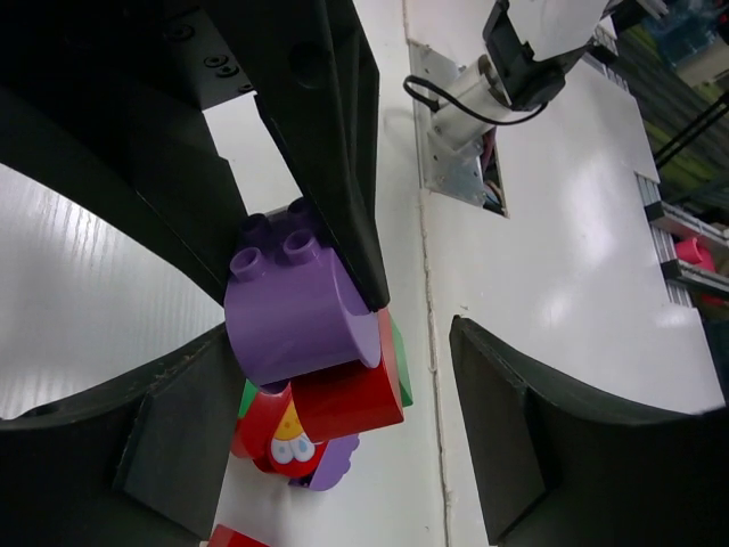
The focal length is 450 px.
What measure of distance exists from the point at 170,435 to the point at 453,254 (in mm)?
385

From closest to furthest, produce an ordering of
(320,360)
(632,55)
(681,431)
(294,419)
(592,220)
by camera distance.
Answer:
(681,431) → (320,360) → (294,419) → (592,220) → (632,55)

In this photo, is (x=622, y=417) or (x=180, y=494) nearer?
(x=622, y=417)

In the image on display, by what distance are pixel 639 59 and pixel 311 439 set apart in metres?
4.859

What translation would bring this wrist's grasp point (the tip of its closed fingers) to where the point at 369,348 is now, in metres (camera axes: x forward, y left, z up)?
(-0.027, -0.007, -0.002)

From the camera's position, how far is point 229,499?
272 millimetres

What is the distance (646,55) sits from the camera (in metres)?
4.060

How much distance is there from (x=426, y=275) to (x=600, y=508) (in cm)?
36.8

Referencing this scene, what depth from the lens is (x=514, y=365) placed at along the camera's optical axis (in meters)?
0.099

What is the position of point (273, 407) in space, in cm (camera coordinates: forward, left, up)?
(27.4, 5.8, -8.2)

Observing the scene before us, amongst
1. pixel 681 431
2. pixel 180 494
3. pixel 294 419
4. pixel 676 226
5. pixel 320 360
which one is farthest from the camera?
pixel 676 226

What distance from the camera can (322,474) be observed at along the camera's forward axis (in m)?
0.278

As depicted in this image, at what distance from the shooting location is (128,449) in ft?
0.248

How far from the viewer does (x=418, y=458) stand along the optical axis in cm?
35.7

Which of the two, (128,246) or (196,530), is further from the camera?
(128,246)

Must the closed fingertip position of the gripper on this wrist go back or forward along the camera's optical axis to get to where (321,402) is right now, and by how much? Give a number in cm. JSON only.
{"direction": "back", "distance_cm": 1.8}

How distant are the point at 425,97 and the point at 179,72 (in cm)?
39.5

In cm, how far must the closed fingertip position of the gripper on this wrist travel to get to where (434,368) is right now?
25.9

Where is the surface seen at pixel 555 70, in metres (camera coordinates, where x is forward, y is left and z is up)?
(0.382, -0.161, 0.176)

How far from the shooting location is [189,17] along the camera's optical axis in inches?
3.98

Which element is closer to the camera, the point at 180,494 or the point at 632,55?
the point at 180,494

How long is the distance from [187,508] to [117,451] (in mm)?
36

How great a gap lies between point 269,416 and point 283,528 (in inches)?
3.07

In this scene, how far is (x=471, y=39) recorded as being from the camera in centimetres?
61.1

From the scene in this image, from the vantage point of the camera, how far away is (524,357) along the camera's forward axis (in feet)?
0.348

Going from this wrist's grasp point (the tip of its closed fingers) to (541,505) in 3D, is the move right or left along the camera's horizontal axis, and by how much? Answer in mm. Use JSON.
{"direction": "right", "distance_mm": 36}

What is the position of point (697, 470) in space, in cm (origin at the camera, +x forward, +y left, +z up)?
(4.5, -3.3, -2.0)
